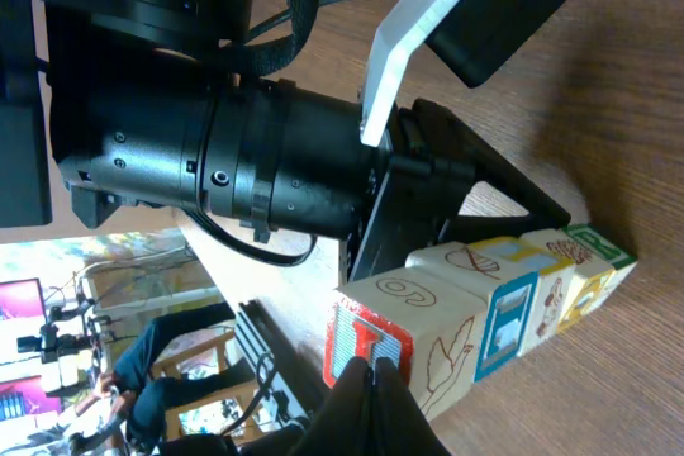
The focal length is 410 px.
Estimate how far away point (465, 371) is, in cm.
11.4
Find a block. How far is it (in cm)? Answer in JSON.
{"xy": [499, 280], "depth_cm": 12.0}
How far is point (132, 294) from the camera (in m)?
1.963
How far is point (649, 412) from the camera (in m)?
0.190
